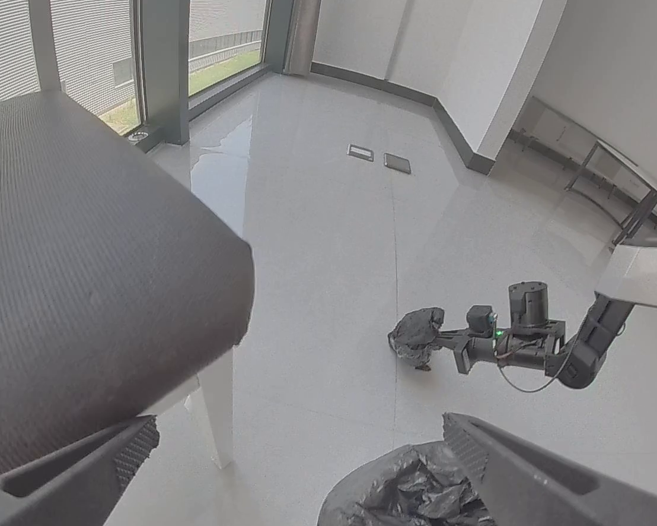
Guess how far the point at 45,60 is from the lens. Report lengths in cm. 20.5 centimeters.
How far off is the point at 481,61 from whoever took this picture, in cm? 158.4 centimeters.
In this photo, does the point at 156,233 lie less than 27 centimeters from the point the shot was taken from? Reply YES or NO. YES.
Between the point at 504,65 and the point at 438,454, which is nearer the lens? The point at 438,454.
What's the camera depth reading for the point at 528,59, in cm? 113.5 centimeters.
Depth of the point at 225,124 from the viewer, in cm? 121.6 centimeters.
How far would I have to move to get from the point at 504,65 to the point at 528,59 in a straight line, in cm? 16.9 centimeters.
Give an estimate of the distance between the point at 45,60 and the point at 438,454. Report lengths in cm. 57.6 centimeters.
